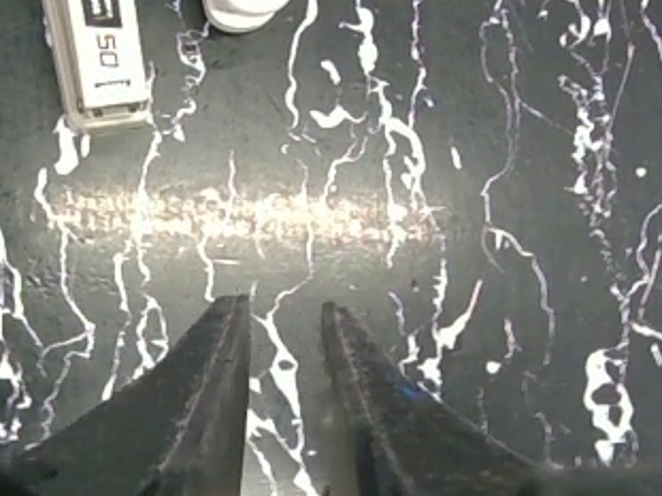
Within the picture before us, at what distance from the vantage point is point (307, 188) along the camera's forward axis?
1.164 feet

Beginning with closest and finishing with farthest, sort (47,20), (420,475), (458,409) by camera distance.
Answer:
(420,475) → (47,20) → (458,409)

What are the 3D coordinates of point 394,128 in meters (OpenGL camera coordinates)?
(0.028, 0.053, -0.371)

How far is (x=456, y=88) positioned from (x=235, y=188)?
0.115m

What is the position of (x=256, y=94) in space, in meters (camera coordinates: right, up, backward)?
(-0.032, 0.065, -0.350)

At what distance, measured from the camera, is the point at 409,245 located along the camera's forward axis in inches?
14.56

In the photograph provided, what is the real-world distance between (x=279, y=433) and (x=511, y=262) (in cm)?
13.2

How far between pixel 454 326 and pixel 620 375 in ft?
0.299

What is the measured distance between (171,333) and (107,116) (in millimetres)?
89

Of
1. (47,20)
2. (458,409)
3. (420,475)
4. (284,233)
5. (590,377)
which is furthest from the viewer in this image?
(590,377)

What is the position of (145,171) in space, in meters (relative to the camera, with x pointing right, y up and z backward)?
(-0.074, 0.031, -0.331)

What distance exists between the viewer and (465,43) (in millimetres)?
386

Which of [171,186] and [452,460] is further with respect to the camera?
[171,186]

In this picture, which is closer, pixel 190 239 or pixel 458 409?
pixel 190 239

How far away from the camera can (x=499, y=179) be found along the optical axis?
0.388 meters

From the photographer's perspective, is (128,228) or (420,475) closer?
(420,475)

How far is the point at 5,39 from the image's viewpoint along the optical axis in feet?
1.034

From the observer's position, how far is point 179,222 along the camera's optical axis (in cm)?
33.5

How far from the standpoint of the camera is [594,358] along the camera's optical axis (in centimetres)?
39.9

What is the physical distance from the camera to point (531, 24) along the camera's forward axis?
39.9cm

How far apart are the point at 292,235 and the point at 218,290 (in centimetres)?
3.9

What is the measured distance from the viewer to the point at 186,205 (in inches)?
13.23

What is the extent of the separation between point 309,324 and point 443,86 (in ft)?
0.411
